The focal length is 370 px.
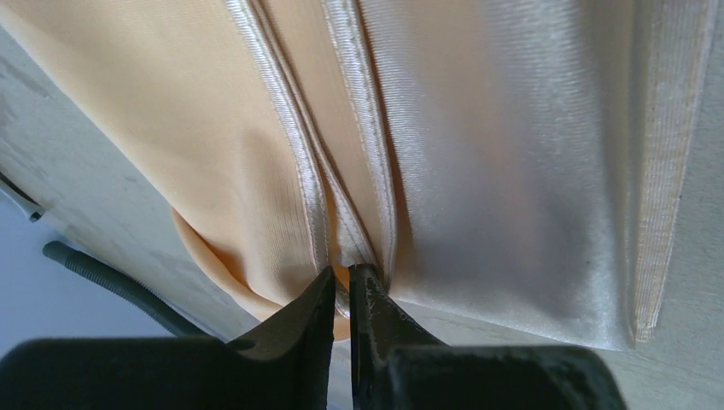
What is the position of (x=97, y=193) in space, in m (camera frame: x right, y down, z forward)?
(-0.185, -0.010, 0.249)

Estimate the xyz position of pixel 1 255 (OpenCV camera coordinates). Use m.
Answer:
(-0.423, 0.054, 0.420)

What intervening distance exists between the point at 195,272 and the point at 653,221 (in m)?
0.303

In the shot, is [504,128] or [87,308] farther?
[87,308]

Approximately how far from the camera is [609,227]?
8.5 centimetres

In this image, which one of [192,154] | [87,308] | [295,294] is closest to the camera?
[192,154]

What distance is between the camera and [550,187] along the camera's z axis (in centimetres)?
8.3

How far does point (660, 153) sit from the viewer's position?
2.74 inches

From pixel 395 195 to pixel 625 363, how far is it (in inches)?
4.17

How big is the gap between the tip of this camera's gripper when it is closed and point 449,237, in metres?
0.051

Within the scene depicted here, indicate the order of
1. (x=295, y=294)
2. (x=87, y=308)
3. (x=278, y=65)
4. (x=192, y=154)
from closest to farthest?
(x=278, y=65)
(x=192, y=154)
(x=295, y=294)
(x=87, y=308)

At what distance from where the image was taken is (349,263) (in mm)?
138

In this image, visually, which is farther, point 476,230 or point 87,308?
point 87,308

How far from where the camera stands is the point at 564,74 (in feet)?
0.211

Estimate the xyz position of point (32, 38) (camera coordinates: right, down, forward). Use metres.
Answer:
(-0.096, -0.049, 0.105)

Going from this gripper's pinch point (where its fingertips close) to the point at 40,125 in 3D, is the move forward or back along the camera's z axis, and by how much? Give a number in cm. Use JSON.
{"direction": "forward", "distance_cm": 5.0}

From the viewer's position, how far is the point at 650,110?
0.065m

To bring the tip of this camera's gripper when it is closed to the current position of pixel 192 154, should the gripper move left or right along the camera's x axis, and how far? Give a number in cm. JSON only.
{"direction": "left", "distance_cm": 5.3}

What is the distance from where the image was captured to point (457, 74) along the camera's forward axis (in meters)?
0.074

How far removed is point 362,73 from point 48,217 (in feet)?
1.528

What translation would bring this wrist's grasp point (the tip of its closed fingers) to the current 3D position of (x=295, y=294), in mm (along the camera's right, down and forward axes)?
(-21, 10, 1)

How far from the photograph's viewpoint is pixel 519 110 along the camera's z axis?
7.3 centimetres

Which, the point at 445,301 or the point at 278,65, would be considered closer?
the point at 278,65

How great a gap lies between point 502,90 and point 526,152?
1.6 centimetres

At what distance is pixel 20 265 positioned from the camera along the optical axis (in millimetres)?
435

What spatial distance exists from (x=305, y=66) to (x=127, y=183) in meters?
0.172
